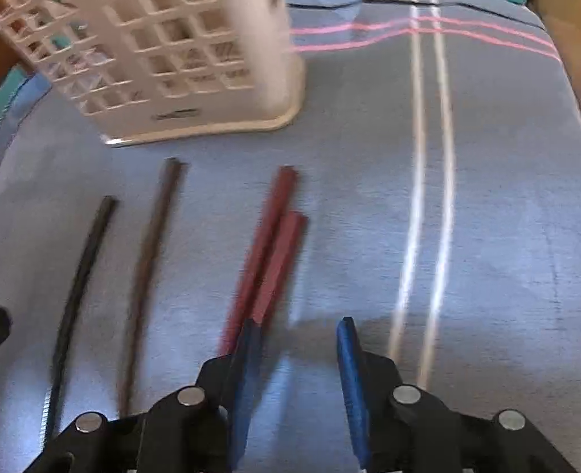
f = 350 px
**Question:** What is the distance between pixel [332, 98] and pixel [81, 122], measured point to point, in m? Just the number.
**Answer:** 0.185

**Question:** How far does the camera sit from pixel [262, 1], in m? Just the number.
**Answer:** 0.123

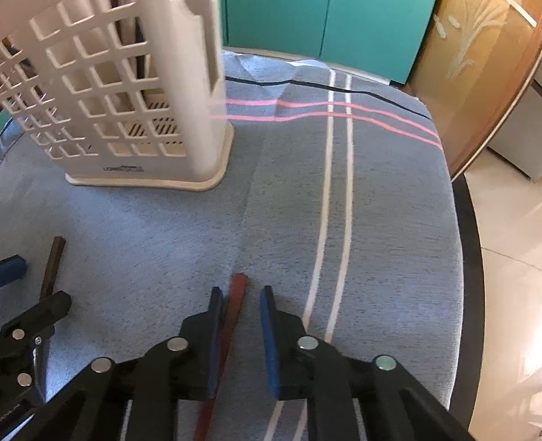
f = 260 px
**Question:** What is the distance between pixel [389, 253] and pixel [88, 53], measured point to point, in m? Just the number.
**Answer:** 0.176

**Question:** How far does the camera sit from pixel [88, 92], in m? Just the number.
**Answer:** 0.085

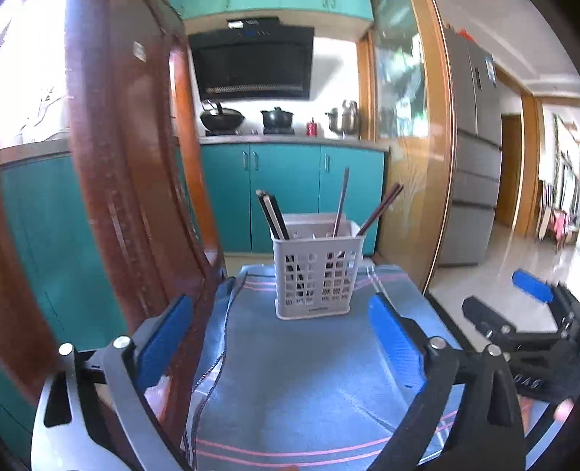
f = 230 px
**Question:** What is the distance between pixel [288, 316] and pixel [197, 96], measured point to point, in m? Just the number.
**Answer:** 1.876

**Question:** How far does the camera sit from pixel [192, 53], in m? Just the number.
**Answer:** 1.159

